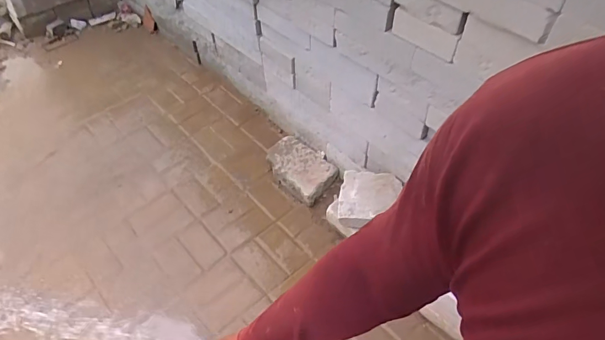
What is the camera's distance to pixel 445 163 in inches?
10.86

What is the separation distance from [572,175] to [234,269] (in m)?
1.450

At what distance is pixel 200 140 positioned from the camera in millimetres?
1961

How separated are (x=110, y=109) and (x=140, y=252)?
1032 mm

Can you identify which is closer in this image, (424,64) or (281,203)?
(424,64)

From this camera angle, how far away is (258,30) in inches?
72.56

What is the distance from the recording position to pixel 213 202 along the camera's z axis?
181.8 cm

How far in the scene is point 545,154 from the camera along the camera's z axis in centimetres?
22.0

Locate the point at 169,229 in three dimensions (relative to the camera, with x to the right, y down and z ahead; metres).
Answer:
(-0.536, 0.242, 1.702)

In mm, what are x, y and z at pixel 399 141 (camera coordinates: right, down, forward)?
(334, -99, 1446)

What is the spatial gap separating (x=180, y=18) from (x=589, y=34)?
230.3 cm

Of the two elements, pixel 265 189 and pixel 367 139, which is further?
pixel 265 189

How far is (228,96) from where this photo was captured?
224.0cm

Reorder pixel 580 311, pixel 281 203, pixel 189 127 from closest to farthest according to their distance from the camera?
pixel 580 311
pixel 281 203
pixel 189 127

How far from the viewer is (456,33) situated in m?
1.120

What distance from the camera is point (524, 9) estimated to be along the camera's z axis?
989 mm

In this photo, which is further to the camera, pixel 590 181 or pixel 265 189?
pixel 265 189

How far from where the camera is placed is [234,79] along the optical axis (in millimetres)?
2289

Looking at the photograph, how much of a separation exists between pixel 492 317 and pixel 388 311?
24.3 centimetres

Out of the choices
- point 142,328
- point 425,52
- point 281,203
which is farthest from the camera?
point 281,203

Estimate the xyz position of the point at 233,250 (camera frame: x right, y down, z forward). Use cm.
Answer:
(-26.3, 30.7, 161.5)

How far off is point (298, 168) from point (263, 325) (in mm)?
1231

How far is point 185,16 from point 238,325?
6.189 ft
